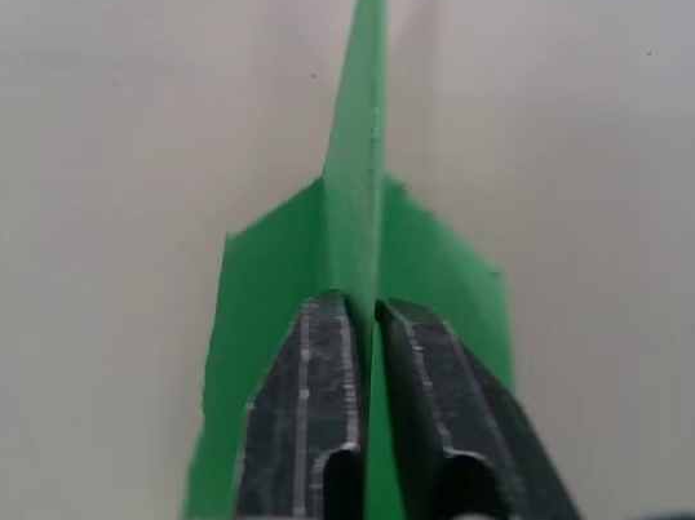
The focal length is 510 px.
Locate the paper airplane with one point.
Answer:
(362, 189)

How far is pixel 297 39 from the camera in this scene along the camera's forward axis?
0.506ft

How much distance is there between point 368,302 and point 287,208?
0.061 m

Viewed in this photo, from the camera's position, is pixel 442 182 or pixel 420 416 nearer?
pixel 420 416

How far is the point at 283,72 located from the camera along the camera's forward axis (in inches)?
5.98

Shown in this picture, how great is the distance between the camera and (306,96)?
15.0cm

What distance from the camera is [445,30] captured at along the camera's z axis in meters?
0.154

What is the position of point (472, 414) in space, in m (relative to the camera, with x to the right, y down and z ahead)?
(0.016, 0.020, 0.065)

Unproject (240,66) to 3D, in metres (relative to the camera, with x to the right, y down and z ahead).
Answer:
(-0.033, -0.060, 0.153)

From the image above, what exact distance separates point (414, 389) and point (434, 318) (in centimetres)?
1.6

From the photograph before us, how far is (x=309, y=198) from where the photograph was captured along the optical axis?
14.2 cm

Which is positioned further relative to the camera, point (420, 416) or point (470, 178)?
point (470, 178)

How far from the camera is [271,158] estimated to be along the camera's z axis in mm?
146

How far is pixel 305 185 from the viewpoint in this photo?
14.3 cm

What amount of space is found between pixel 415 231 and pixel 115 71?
10.6 centimetres

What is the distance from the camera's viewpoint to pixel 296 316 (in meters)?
0.080
